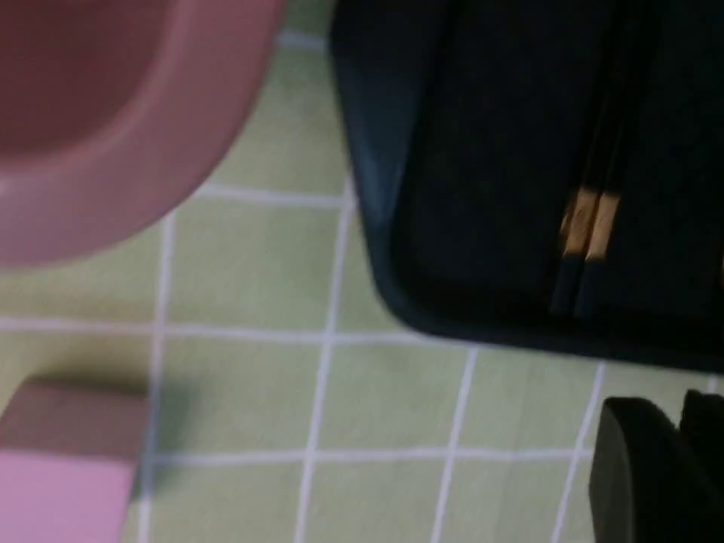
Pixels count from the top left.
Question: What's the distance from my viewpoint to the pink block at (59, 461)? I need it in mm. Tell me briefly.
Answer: Roughly 168 millimeters from the viewpoint.

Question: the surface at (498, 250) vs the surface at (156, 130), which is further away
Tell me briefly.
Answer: The surface at (498, 250) is deeper.

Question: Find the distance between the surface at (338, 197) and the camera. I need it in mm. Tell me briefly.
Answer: Maybe 197 millimeters.

